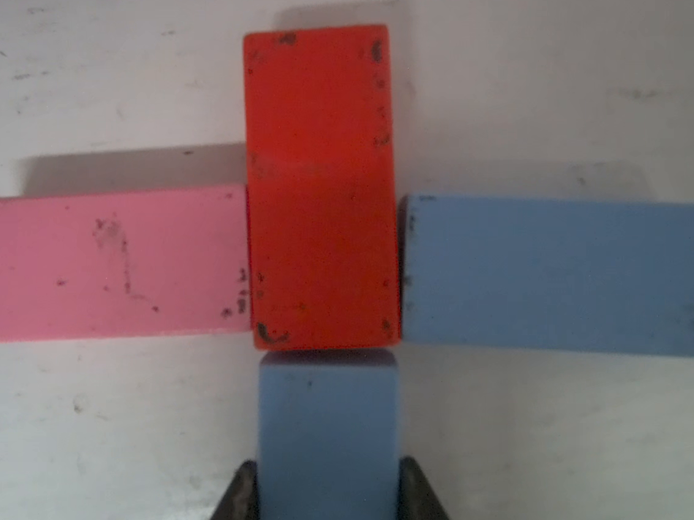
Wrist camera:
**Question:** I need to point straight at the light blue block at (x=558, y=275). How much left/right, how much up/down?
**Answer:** Right by 4.4 cm / up by 4.7 cm.

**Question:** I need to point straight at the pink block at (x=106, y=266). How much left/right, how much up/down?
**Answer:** Left by 4.6 cm / up by 4.7 cm.

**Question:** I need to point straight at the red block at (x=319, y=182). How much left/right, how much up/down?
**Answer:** Left by 0.2 cm / up by 6.2 cm.

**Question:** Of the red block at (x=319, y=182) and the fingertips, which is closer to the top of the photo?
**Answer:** The red block at (x=319, y=182).

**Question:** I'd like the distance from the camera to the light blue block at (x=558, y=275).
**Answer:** Roughly 8.1 cm.

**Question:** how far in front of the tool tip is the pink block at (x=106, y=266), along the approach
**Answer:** Roughly 1.1 cm.

